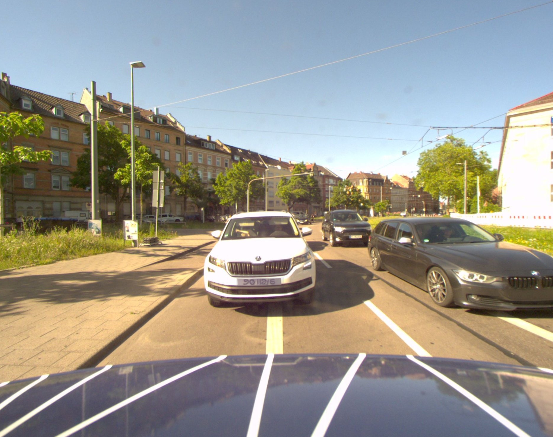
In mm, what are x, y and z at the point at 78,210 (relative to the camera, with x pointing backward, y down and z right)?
(-40799, -1233, -30262)

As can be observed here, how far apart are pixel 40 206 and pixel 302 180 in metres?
43.7

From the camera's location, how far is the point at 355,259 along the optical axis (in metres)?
9.65

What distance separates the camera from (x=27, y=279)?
6490mm

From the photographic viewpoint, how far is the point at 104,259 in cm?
955

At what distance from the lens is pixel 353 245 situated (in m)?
13.5

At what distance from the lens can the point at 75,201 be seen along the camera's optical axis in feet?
133

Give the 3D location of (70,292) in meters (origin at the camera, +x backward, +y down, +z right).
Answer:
(-5.65, 1.56, -4.36)

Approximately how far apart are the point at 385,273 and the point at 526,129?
36.1m

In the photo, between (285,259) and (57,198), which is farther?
(57,198)

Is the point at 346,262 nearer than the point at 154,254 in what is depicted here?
Yes

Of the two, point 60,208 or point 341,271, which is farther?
point 60,208

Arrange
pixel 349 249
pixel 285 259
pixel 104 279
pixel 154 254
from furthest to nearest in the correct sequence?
1. pixel 349 249
2. pixel 154 254
3. pixel 104 279
4. pixel 285 259

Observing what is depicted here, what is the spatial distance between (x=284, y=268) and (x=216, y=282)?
103cm

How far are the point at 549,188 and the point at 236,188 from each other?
35.3 meters

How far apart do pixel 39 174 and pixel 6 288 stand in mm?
42180

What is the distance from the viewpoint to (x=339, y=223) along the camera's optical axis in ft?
42.3

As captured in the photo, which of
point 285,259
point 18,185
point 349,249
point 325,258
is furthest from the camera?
point 18,185

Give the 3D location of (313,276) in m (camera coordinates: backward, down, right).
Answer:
(-4.32, 0.92, 0.59)

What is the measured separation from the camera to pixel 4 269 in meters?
7.18

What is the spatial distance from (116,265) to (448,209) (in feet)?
220

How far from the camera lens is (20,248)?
350 inches

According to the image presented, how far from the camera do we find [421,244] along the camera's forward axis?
584 cm
